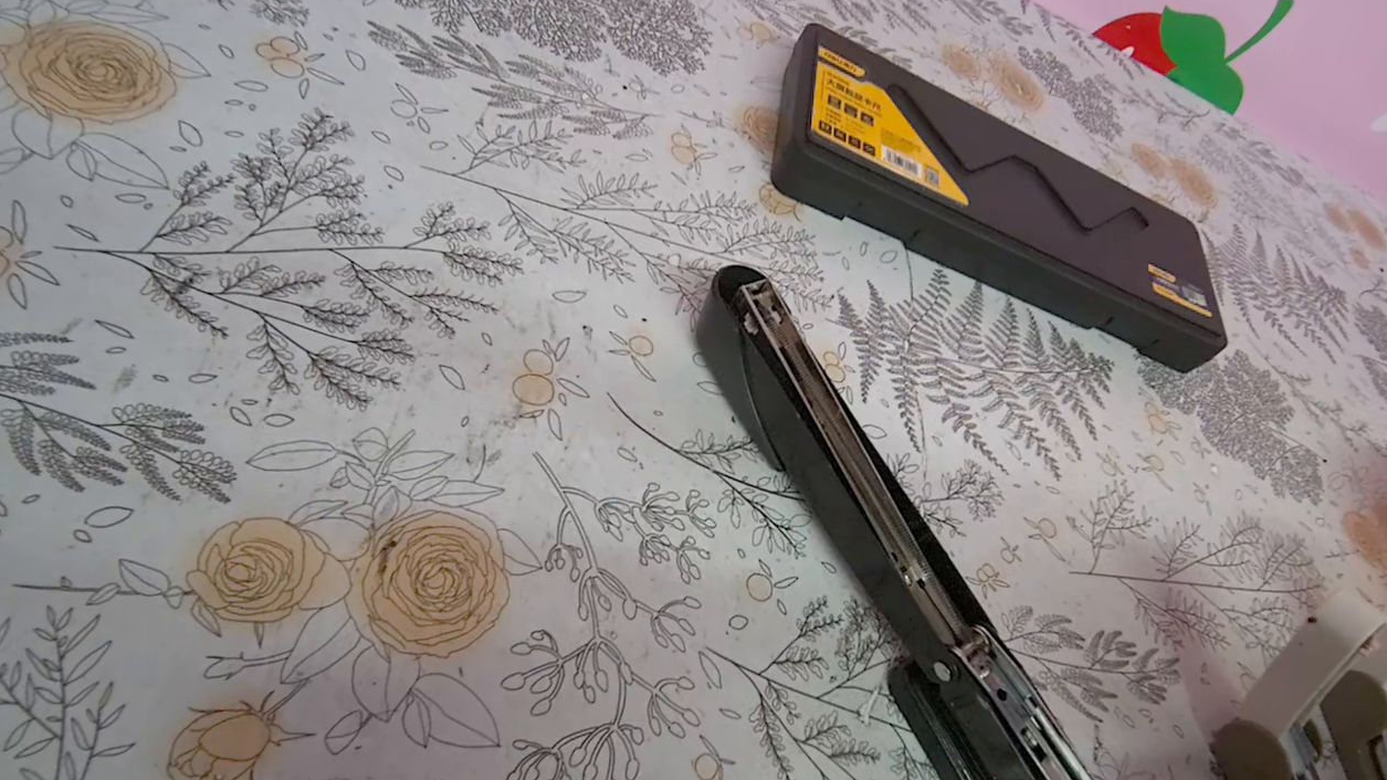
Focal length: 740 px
If the camera pans left, does the black case at (997, 202) leave the frame earlier or later than whatever is at the centre right now?
Earlier.
If you had to point to where the black case at (997, 202) is, would you point left or right of centre?
Right.
